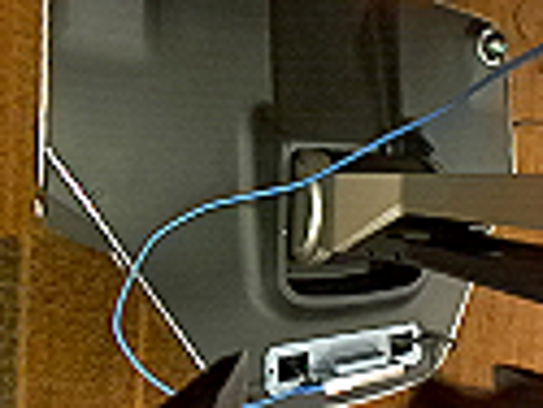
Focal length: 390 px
(1) Need depth of the spot at [136, 36] from the camera.
[A] 0.432 m [B] 0.894 m
Solution: [A]
(2) Where along the depth axis is the spot at [6, 375], counting from the camera?
[A] 0.656 m [B] 1.063 m [C] 1.721 m
Solution: [A]
(3) From this vantage point, how far off is the spot at [271, 197]?
[A] 0.778 m [B] 0.256 m [C] 0.146 m [D] 0.446 m
Solution: [D]
